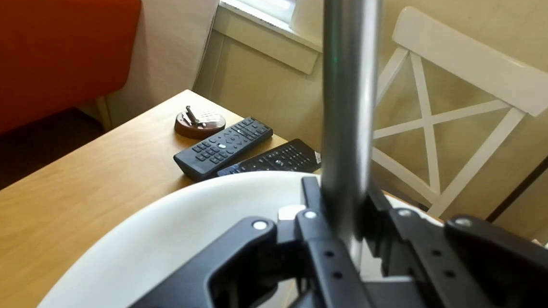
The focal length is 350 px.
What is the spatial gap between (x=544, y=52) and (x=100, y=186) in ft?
3.467

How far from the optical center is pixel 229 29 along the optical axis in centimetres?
118.3

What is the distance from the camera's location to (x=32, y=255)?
0.931 ft

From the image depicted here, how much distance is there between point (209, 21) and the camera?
3.717 ft

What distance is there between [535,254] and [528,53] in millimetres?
1035

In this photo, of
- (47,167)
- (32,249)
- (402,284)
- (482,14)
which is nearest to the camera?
(402,284)

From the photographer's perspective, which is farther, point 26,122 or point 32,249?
point 26,122

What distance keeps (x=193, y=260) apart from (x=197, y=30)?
1.163 meters

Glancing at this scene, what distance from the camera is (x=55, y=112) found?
1119mm

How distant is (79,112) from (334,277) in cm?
169.8

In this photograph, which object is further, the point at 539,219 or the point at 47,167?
the point at 539,219

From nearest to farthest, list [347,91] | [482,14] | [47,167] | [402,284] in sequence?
[402,284]
[347,91]
[47,167]
[482,14]

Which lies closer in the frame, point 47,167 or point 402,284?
point 402,284

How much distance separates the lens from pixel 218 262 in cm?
10.1

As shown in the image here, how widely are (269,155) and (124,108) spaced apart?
1.145m

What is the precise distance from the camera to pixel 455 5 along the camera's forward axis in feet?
3.065

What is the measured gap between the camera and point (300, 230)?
4.63 inches

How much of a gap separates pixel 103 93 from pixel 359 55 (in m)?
1.333

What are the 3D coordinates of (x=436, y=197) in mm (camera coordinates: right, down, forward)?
(476, 127, 1029)

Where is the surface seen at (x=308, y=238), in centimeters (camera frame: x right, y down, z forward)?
(1.1, 2.6, 10.7)

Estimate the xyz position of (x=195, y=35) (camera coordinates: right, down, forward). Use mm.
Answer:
(-258, -391, 1167)

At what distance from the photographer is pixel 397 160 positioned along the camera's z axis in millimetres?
1107

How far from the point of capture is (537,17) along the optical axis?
0.876 metres
